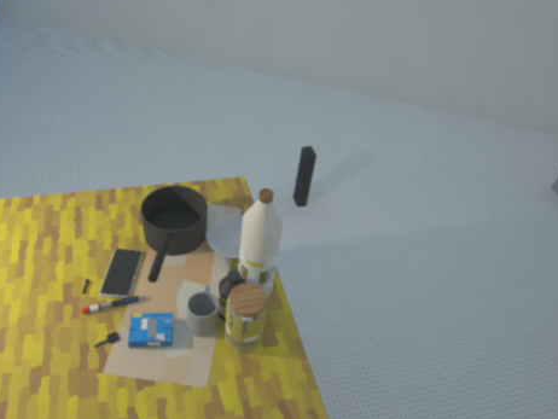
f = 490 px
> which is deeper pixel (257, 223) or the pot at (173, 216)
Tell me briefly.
The pot at (173, 216) is the farther one.
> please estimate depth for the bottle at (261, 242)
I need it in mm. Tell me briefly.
The bottle at (261, 242) sits about 1042 millimeters away.
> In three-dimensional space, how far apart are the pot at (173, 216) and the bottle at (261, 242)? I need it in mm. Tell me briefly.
They're about 407 millimeters apart.
